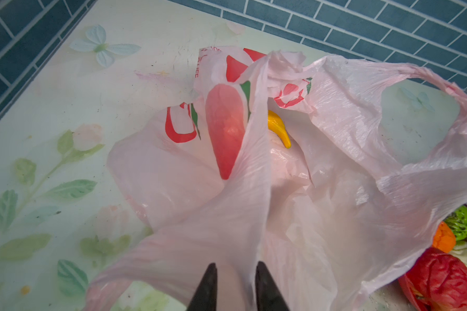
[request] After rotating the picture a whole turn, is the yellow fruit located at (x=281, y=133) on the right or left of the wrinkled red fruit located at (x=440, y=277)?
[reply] left
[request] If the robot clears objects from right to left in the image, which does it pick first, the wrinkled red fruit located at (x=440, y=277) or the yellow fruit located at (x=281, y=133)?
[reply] the wrinkled red fruit
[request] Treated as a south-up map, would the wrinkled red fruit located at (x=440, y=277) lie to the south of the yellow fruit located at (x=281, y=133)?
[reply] no
